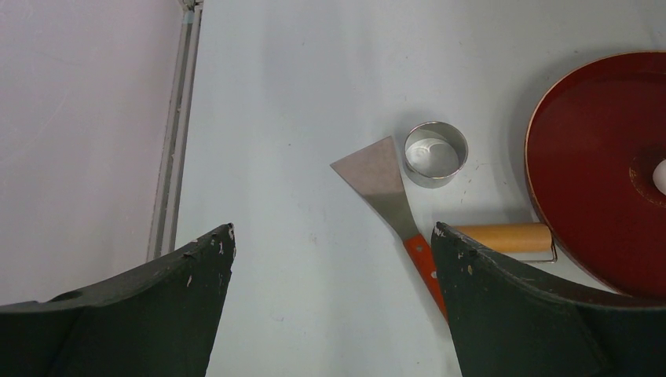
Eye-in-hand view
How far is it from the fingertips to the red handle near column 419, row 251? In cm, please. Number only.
23.1
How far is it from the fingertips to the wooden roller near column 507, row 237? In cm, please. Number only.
26.3
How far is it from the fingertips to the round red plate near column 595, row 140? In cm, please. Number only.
38.7
